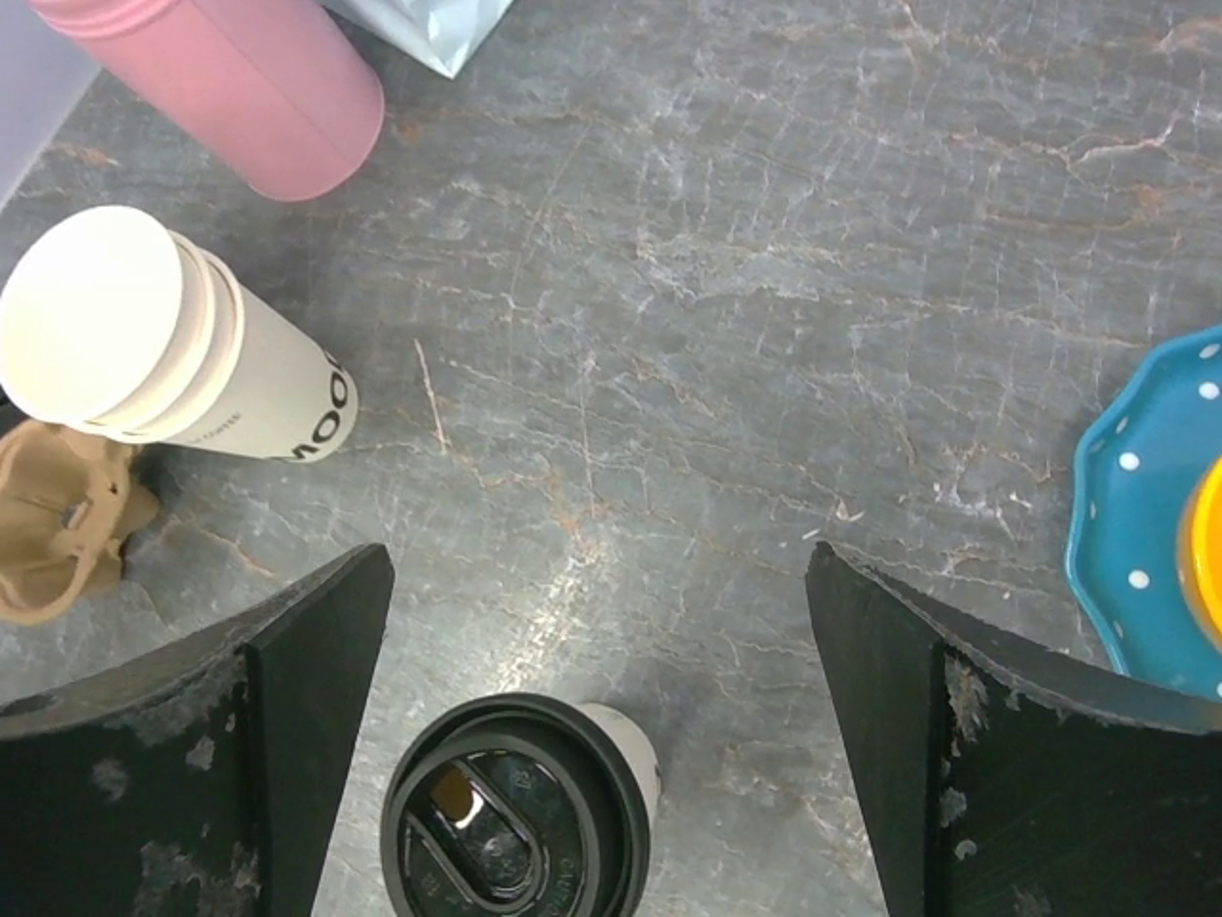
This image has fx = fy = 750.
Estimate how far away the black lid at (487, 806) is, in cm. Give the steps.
Actual span ≈ 8.0 cm
Endpoints: (386, 806), (644, 806)
Span in the image = 644 − 386 = 258 px
Distance from the camera = focal length × actual span / span in the image = 750 × 8.0 / 258 = 23.3 cm
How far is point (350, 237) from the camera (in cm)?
44.0
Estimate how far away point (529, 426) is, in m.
0.386
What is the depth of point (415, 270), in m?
0.424
